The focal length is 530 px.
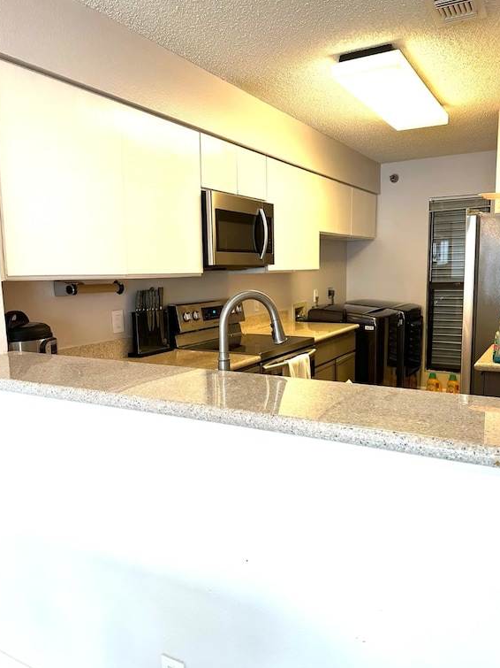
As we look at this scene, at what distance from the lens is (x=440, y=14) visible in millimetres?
2030

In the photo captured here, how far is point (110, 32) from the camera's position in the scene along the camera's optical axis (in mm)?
2043

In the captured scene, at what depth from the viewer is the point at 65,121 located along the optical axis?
1.88 m

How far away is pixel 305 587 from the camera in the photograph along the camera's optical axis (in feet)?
3.45

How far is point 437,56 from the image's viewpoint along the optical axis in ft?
8.02

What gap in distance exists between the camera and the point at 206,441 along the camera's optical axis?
1126mm

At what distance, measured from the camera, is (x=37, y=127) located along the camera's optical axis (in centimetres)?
178

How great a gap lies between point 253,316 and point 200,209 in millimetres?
1331

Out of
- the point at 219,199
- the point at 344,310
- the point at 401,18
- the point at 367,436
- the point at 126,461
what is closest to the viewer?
the point at 367,436

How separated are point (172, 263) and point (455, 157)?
3314mm

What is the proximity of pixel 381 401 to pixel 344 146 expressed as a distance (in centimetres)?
356

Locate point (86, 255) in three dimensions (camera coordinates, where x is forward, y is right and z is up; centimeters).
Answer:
(199, -61, 29)

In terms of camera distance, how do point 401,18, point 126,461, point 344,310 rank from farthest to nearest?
1. point 344,310
2. point 401,18
3. point 126,461

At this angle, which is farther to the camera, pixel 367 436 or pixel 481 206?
pixel 481 206

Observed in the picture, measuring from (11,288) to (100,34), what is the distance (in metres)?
1.02

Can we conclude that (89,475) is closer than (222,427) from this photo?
No

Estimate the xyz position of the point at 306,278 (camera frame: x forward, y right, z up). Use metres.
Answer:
(4.54, 0.48, 0.48)

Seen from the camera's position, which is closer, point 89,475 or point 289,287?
point 89,475

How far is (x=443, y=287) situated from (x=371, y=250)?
77 centimetres

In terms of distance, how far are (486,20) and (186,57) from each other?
1255 mm

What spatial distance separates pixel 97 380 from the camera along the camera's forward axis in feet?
4.12

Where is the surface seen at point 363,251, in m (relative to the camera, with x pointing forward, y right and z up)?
(5.21, 1.12, 0.81)

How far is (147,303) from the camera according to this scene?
2.73 m
